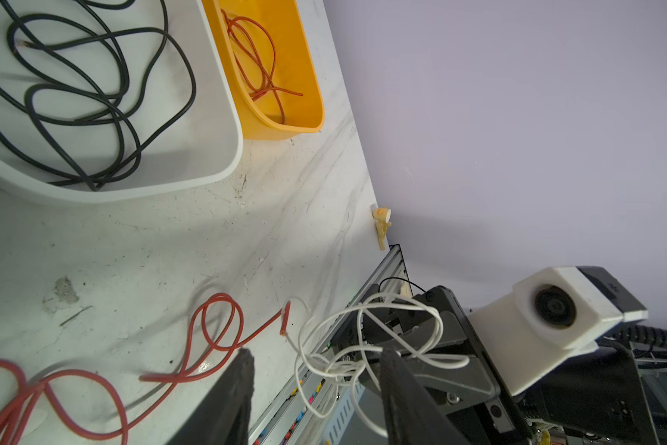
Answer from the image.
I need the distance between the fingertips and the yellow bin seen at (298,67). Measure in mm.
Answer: Something like 390 millimeters.
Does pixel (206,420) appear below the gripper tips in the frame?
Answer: Yes.
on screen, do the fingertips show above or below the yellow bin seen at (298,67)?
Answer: In the image, the fingertips are below the yellow bin seen at (298,67).
